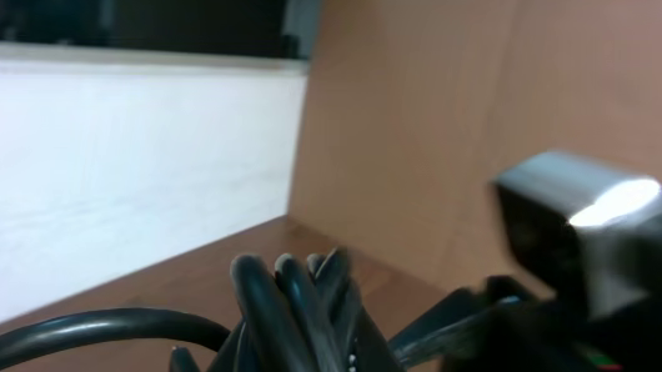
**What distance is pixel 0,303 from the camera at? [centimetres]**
54.9 centimeters

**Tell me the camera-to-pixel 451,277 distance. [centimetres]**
84.9 centimeters

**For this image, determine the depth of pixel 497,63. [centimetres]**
73.8 centimeters

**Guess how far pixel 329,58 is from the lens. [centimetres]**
92.2 centimeters

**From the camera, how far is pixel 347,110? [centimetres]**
92.0 centimeters

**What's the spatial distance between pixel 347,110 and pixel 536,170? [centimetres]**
79.7 centimeters

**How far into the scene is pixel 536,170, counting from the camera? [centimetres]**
14.1 centimeters

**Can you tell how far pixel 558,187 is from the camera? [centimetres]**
12.9 centimeters

